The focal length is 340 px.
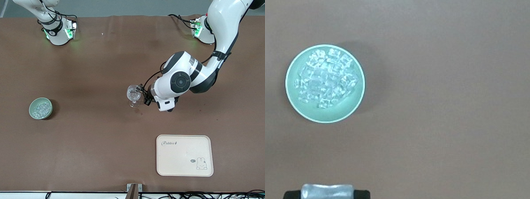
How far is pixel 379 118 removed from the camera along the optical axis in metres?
0.647

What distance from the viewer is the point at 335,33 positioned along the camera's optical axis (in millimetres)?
606

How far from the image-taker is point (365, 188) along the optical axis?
0.672m

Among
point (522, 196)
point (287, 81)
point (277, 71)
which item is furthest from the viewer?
point (522, 196)

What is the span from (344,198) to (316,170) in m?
0.532

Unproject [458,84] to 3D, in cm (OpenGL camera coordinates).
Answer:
(11.0, 2.8, -65.3)

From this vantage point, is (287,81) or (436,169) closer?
(287,81)

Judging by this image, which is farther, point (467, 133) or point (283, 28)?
point (467, 133)

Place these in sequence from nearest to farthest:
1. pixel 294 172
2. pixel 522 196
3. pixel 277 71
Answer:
pixel 277 71, pixel 294 172, pixel 522 196

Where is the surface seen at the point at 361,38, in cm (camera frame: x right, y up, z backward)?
(-6.5, 11.0, -61.4)

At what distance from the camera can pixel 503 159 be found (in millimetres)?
694

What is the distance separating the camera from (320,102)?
605 millimetres

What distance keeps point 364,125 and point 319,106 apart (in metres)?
0.095

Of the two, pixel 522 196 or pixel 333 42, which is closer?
pixel 333 42

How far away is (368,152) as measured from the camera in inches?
25.92

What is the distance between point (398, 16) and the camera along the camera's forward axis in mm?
614

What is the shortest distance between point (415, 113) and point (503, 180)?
220 mm

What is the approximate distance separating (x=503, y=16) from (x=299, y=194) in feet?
1.886

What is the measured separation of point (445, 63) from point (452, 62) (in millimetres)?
13

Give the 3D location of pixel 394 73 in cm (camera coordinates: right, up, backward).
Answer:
(-0.7, 4.7, -63.4)

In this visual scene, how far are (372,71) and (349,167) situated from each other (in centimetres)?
19.0

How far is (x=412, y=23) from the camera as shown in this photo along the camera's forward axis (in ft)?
2.035

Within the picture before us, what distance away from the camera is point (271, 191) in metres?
0.650
